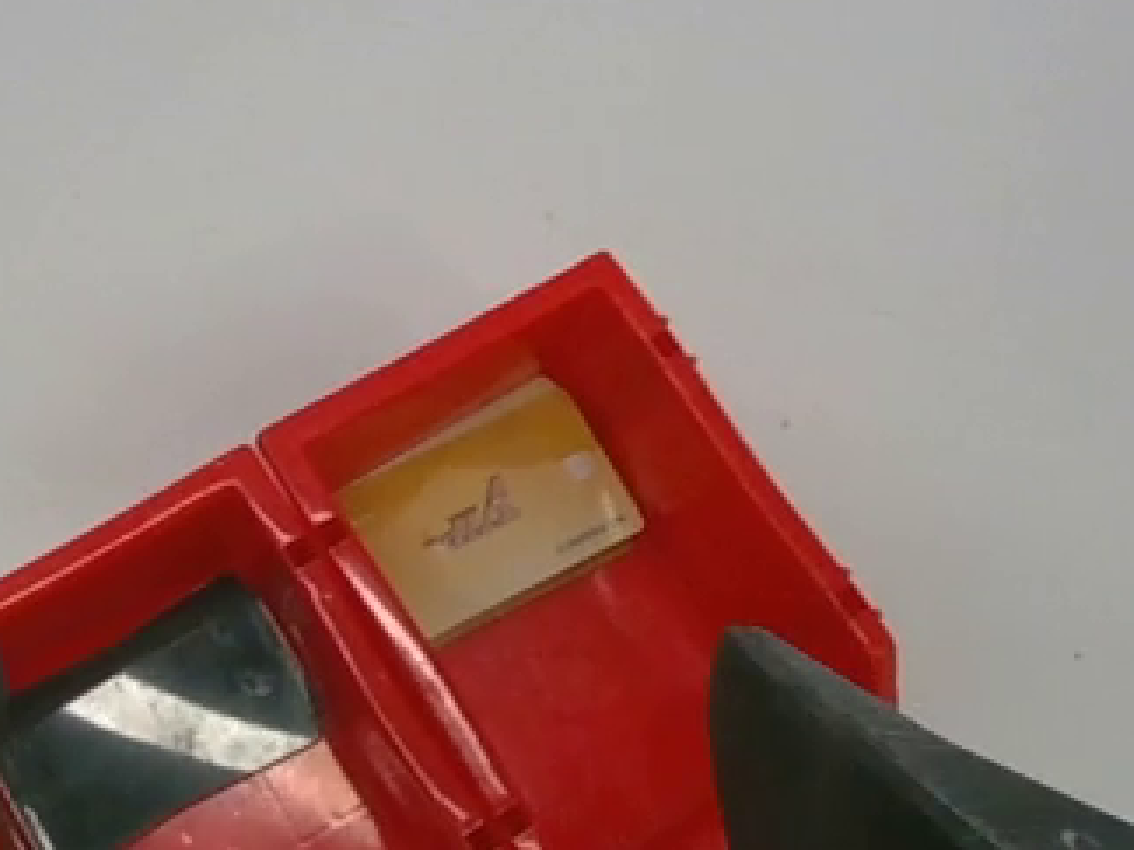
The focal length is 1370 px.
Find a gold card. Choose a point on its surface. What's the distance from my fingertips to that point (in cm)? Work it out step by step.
Where the fingertips would meet: at (328, 627), depth ≈ 15.0 cm
Gold card: at (509, 498), depth ≈ 43.5 cm
Forward = object depth - fingertip depth = 43.5 - 15.0 = 28.5 cm
Right of the fingertips ≈ 4.9 cm
Down from the fingertips ≈ -1.0 cm
Total distance = √(forward² + right² + down²) = √(28.5² + 4.9² + (-1.0)²) = 28.9 cm
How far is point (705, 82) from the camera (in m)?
0.522
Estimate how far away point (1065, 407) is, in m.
0.488
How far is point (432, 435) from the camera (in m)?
0.438
